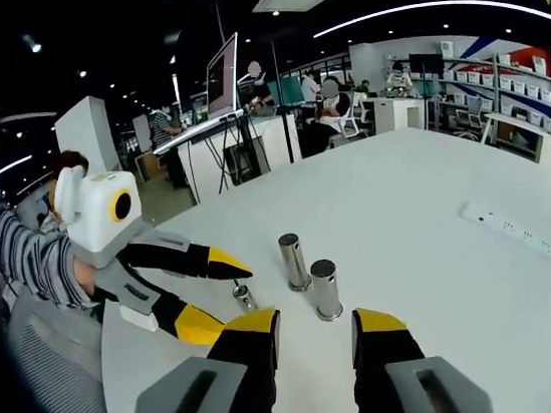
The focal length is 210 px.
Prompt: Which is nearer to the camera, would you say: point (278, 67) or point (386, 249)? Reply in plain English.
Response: Point (386, 249) is closer to the camera.

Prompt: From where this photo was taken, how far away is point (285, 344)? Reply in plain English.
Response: 16.5 cm or so.

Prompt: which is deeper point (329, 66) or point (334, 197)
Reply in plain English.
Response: Point (329, 66) is more distant.

